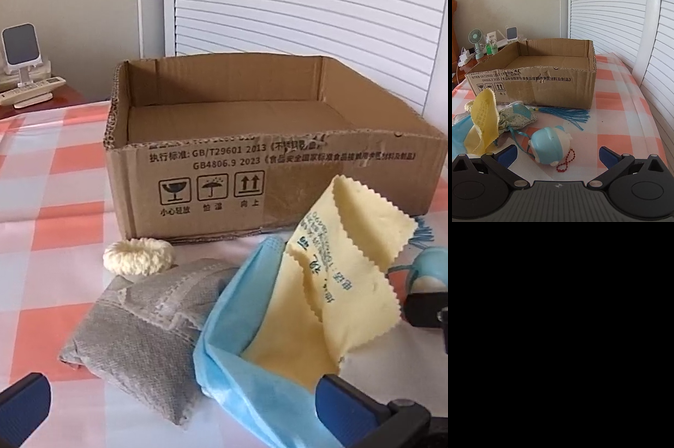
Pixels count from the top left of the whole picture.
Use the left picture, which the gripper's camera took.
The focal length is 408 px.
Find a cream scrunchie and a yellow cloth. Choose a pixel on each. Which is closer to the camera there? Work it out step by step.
Cream scrunchie: at (138, 257), depth ≈ 24.8 cm
Yellow cloth: at (341, 274), depth ≈ 18.4 cm
Compare the depths: 18.4 < 24.8
Answer: yellow cloth
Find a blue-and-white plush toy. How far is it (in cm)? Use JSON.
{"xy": [440, 272], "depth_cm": 20.6}
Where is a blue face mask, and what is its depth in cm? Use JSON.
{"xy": [243, 395], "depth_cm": 15.4}
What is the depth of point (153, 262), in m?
0.246
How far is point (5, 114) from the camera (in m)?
0.633
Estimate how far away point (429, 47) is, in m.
0.418
